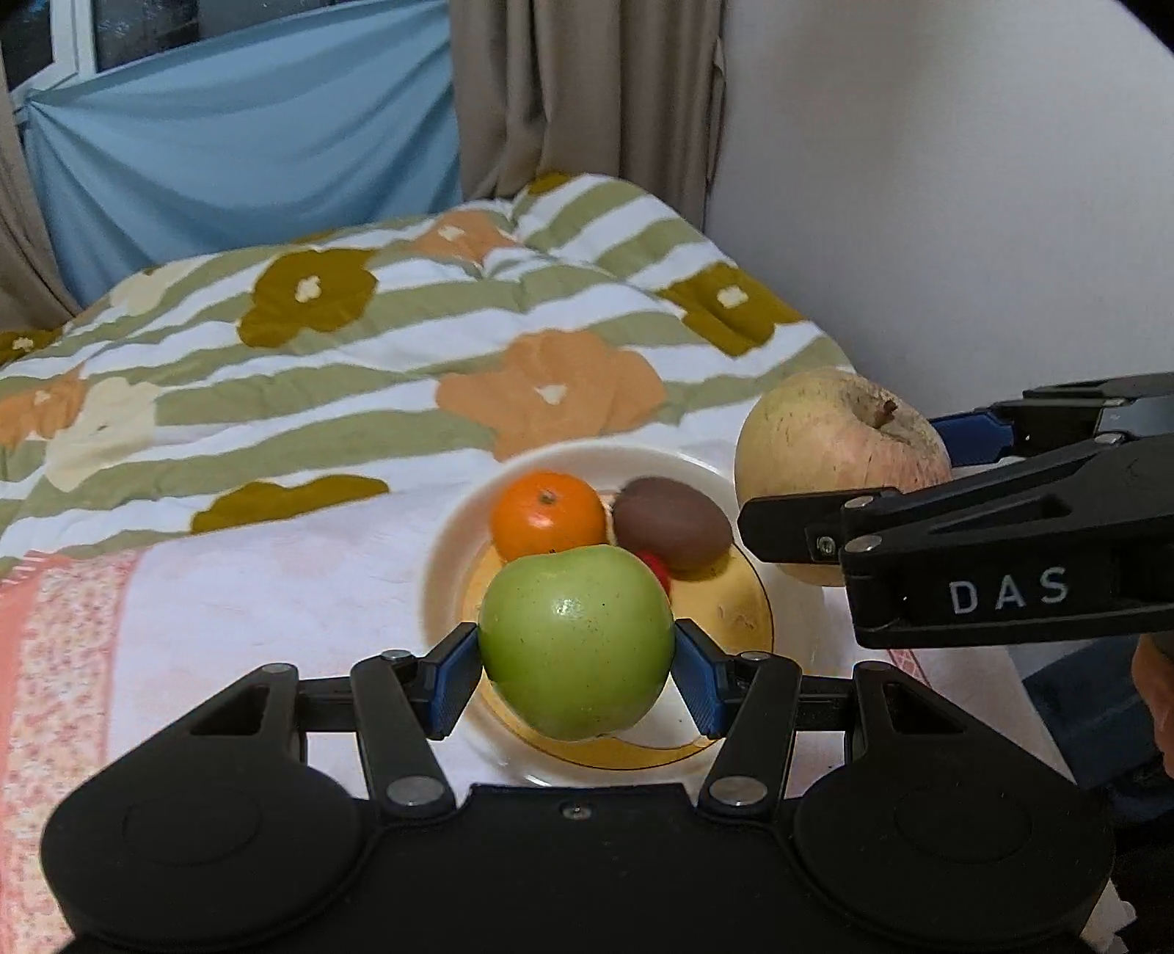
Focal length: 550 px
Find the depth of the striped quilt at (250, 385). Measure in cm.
Depth: 64.6 centimetres.
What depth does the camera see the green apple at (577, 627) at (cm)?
Roughly 12.3 centimetres.
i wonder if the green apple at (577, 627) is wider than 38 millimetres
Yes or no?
yes
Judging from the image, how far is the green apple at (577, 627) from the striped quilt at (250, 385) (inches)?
They're about 28.3 inches apart.
